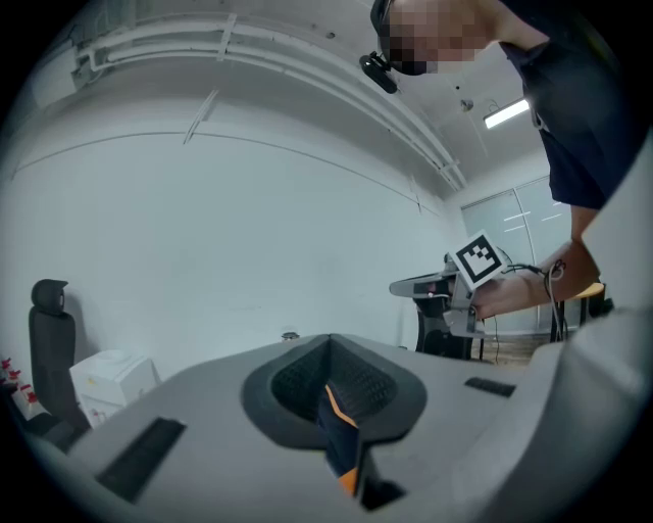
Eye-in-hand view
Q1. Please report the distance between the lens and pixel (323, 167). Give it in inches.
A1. 43.3

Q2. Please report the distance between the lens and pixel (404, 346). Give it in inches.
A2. 48.1

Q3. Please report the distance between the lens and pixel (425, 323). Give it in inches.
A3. 42.4

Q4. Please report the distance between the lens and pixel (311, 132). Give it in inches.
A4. 44.1

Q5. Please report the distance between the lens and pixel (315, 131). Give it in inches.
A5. 45.3

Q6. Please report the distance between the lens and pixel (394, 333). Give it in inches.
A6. 46.3

